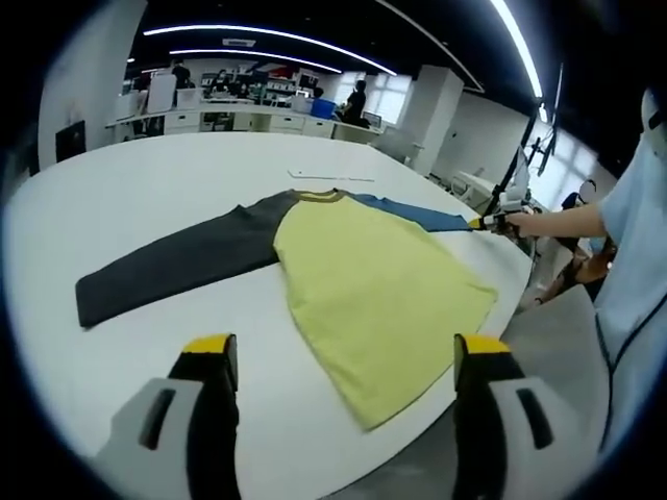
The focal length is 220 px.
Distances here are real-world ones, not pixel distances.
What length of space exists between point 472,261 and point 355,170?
0.496 m

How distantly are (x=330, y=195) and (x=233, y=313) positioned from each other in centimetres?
35.9

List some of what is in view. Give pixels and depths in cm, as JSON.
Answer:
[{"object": "blue sleeve", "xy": [417, 214], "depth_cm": 57.2}, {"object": "dark grey sleeve", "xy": [177, 266], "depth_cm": 23.0}, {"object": "white table", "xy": [156, 198], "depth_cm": 32.9}, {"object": "thin pale strip", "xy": [334, 174], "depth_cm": 65.0}]

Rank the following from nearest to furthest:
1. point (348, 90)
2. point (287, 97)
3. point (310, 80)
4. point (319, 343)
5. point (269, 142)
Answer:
point (319, 343)
point (269, 142)
point (310, 80)
point (287, 97)
point (348, 90)

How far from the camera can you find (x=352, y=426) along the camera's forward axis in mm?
148

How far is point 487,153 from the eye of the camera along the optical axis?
3727mm

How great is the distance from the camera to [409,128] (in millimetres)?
3988

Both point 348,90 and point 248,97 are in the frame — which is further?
point 348,90

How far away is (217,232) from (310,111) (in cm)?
280.6

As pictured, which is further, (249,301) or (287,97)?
(287,97)

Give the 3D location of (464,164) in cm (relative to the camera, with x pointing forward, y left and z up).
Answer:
(419.9, -274.0, 183.0)

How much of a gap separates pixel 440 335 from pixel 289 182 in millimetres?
467

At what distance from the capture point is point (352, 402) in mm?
168

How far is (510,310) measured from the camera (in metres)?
0.337

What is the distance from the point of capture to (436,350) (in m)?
0.236

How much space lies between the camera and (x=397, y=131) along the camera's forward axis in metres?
2.766

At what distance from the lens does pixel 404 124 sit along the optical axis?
13.281ft

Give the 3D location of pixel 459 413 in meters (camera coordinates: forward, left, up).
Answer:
(0.062, -0.049, -0.071)
